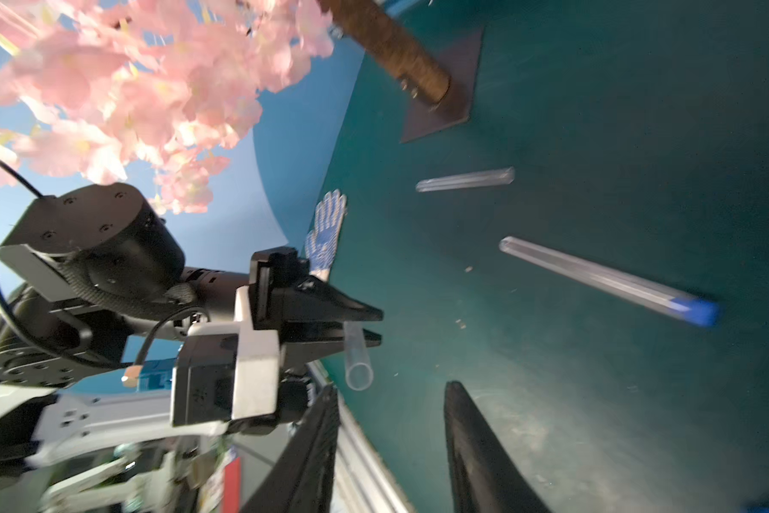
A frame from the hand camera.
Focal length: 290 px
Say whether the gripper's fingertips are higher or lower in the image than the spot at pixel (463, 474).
Higher.
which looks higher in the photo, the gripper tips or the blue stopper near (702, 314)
The blue stopper near (702, 314).
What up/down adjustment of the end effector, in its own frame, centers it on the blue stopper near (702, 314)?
4.2 centimeters down.
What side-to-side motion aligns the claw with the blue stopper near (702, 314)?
21.4 centimeters right.
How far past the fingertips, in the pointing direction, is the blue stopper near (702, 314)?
9.2 centimeters.
